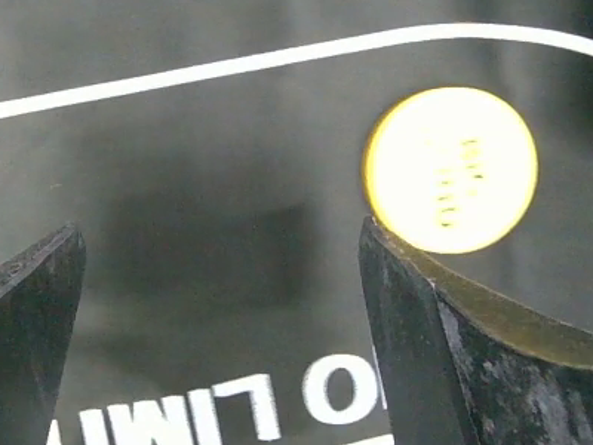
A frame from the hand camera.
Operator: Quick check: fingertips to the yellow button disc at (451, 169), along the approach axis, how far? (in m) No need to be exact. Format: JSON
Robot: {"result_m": 0.03}
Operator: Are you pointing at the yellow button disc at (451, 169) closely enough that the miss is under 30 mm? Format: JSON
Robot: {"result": false}
